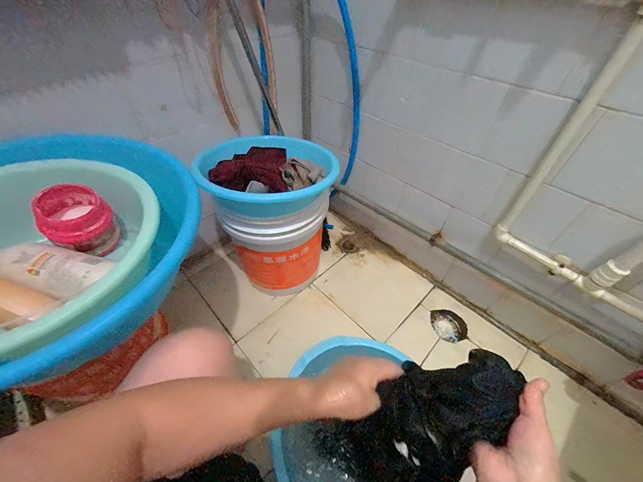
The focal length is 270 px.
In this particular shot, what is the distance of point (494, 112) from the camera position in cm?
57.4

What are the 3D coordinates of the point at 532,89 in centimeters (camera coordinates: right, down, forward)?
(39.3, -28.2, 50.2)

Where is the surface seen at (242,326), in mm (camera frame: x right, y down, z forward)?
(-244, 265, 837)

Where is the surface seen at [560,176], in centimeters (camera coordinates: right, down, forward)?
(46.1, -12.5, 52.1)

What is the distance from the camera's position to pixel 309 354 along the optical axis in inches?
23.91

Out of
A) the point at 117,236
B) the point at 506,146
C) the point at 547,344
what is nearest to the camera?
the point at 117,236

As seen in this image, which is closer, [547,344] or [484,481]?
[484,481]

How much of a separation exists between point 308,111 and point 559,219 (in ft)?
2.53

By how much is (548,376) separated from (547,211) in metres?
0.48

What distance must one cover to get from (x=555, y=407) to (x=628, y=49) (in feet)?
2.57

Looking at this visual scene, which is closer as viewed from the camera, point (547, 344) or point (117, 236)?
point (117, 236)

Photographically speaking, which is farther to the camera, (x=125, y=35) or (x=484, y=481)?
(x=125, y=35)

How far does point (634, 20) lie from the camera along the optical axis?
1.197 feet

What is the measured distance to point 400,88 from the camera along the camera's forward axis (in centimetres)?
68.0

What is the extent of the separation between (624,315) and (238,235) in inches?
33.42

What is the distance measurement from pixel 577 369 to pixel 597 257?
372mm

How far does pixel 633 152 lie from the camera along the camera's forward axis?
1.473ft

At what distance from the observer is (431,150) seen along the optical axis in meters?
0.72

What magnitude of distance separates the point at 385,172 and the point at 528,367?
68.5 cm

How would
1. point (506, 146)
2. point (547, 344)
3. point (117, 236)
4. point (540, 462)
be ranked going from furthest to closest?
point (547, 344)
point (506, 146)
point (117, 236)
point (540, 462)

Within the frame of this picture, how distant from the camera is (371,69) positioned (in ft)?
2.28

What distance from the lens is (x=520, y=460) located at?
9.27 inches

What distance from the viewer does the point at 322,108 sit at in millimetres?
891
